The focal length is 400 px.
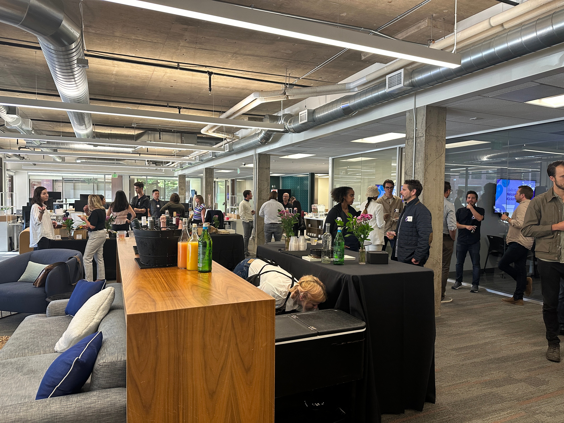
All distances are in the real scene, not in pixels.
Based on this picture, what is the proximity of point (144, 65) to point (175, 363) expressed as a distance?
229 inches

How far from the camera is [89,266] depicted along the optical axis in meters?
6.47

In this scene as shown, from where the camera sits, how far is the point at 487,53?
3.53m

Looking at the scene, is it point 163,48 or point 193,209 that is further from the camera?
point 193,209

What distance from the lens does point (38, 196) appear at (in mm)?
6207

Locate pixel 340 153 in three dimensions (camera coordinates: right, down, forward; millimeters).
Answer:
(1636, -1624, 11008)

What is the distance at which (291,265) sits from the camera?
3408 mm

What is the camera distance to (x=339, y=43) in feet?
9.75

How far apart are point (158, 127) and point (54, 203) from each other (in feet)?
17.2

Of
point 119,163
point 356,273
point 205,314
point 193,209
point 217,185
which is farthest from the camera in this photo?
point 217,185

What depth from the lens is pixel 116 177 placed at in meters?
22.1

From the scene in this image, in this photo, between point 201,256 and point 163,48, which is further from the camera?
point 163,48

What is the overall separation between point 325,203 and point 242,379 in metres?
24.1

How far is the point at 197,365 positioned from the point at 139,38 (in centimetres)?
486

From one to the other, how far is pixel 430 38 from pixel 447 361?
12.5 ft

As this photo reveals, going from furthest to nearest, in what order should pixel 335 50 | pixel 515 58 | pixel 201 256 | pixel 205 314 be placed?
pixel 335 50 → pixel 515 58 → pixel 201 256 → pixel 205 314

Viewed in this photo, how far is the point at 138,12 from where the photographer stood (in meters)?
4.40

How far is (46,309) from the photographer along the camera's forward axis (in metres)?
3.65

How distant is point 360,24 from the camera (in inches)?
184

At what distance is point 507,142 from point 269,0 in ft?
15.0

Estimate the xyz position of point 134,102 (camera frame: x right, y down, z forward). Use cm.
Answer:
(-319, -237, 857)

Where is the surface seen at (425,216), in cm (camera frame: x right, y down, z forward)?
(153, 5, 423)

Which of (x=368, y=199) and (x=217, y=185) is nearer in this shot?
(x=368, y=199)
